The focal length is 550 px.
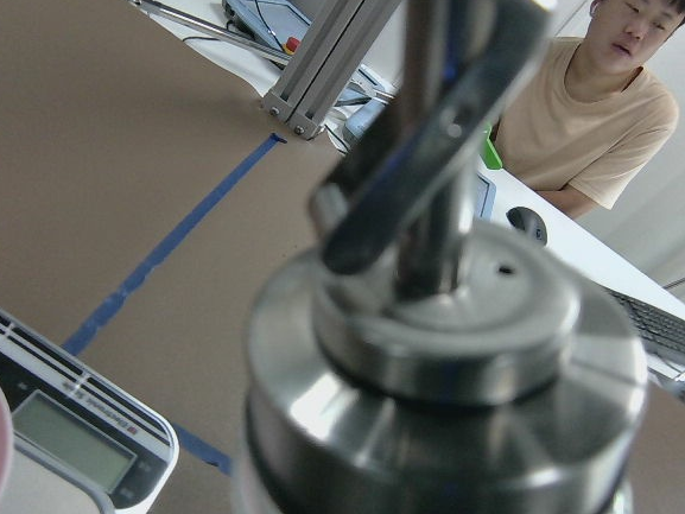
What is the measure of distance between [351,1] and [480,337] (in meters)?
0.468

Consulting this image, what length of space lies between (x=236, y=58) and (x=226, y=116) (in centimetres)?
37.2

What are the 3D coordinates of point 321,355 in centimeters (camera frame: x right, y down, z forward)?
(-0.5, 2.5, 13.7)

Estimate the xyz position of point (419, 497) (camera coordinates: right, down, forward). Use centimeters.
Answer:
(1.6, 5.0, 11.6)

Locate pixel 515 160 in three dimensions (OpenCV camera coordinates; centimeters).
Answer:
(43.9, -24.4, 138.3)

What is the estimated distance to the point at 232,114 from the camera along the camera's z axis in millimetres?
558

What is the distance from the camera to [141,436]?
0.266 m

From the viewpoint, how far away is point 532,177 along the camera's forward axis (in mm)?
1387

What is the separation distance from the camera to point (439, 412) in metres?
0.126

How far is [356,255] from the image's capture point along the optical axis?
12.8cm

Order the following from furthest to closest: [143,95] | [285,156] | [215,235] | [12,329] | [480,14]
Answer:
1. [285,156]
2. [143,95]
3. [215,235]
4. [12,329]
5. [480,14]

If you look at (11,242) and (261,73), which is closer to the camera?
(11,242)

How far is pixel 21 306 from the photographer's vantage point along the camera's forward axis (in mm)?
298

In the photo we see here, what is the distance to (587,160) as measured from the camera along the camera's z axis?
1.328m

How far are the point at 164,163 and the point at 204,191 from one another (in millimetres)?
39

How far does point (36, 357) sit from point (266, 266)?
0.636 feet

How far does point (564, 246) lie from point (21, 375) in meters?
1.095

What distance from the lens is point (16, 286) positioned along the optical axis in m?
0.304

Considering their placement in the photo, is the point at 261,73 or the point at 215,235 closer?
the point at 215,235

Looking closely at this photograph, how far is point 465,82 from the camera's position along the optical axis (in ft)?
0.360

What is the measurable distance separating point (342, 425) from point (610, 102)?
1.337m

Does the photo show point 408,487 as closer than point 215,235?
Yes

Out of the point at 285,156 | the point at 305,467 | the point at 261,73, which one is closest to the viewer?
the point at 305,467
